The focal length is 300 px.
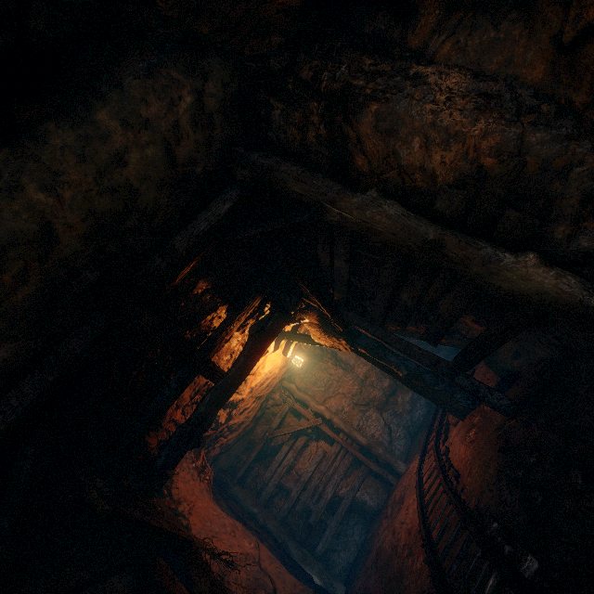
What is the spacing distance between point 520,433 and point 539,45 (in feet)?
12.5

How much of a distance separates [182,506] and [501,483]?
16.0 ft

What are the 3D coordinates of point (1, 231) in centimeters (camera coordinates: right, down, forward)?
(-238, -53, 239)

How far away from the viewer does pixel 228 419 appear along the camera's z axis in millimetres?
7707

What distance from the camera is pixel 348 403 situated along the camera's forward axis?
10539mm

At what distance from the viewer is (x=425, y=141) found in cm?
259

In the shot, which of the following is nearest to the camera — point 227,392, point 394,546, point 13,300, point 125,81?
point 13,300

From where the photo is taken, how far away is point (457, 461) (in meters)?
5.31

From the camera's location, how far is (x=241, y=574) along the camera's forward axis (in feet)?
18.3

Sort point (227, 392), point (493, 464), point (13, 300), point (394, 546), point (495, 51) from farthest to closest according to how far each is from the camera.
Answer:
1. point (394, 546)
2. point (227, 392)
3. point (493, 464)
4. point (13, 300)
5. point (495, 51)

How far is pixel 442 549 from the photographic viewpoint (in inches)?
150

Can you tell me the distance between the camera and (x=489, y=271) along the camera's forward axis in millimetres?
2363

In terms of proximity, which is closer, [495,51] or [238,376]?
[495,51]

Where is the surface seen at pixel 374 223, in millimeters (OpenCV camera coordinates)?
(712, -678, 2730)

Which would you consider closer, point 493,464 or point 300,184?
point 300,184

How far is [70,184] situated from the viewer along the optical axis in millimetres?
2609

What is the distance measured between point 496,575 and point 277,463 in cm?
768

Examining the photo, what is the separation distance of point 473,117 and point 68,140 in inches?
134

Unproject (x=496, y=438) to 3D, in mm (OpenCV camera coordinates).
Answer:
(2647, 1882, 3949)

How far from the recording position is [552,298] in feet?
7.16

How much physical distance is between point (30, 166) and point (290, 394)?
9.40 meters

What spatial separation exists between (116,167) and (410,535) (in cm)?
712

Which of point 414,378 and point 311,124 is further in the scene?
point 414,378
